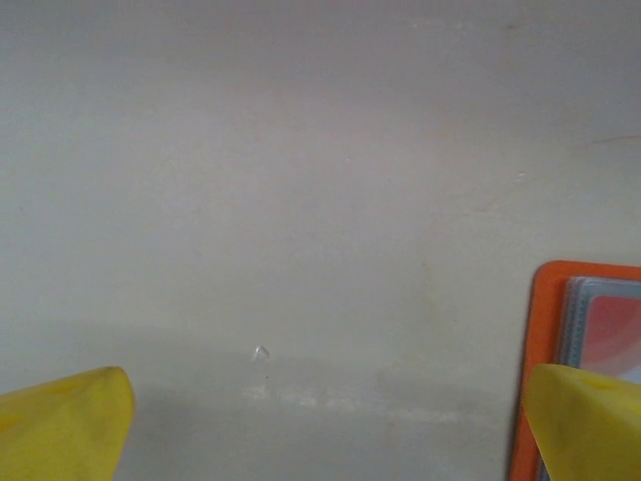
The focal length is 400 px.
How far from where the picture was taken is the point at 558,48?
0.123 m

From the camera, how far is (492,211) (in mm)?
126

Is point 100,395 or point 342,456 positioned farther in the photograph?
point 342,456

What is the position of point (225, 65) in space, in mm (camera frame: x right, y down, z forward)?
(-30, -54, 122)

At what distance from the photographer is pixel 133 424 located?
13.1 cm

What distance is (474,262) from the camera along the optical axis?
128mm

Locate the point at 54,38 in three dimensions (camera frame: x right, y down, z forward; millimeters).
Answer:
(-82, -62, 121)

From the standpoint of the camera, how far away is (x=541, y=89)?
123mm

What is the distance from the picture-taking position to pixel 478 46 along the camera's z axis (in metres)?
0.122

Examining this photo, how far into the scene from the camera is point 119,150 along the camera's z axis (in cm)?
12.3

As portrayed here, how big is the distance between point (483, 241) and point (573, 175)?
36mm

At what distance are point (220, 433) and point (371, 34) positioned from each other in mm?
138

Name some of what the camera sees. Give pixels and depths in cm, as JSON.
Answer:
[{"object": "holder", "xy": [536, 341], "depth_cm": 12.8}]

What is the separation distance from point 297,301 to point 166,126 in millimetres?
69

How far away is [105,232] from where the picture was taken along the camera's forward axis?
12.5 centimetres

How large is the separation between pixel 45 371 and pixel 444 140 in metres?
0.150

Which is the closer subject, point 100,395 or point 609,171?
point 100,395
